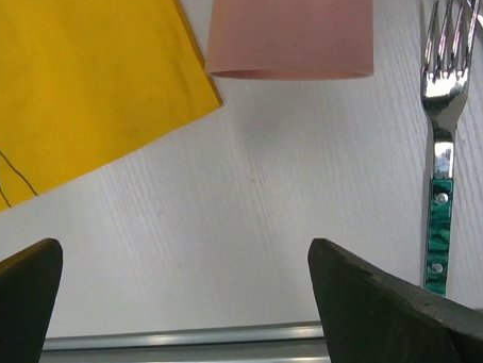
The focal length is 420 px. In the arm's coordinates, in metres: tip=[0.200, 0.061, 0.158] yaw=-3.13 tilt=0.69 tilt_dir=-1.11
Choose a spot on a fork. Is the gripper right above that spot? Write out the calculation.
Fork: pixel (446, 65)
Where the gripper would land: (260, 164)
Gap right in the picture ≈ 0.103 m
Gap up in the picture ≈ 0.065 m
Picture right, in the arm's axes = (cos(yaw), sin(yaw)) = (cos(-3.13), sin(-3.13)) = (-1.000, -0.012)
Picture up, in the arm's axes = (-sin(yaw), cos(yaw)) = (0.012, -1.000)
Move = gap right × picture right + gap up × picture up = 0.103 × (-1.000, -0.012) + 0.065 × (0.012, -1.000) = (-0.102, -0.066) m
Goal = tip + move = (0.200, 0.061) + (-0.102, -0.066) = (0.098, -0.005) m
Distance to move = √((-0.102)² + (-0.066)²) = 0.121 m
Lined up (within 0.02 m)? 0.121 ≥ 0.02, so no
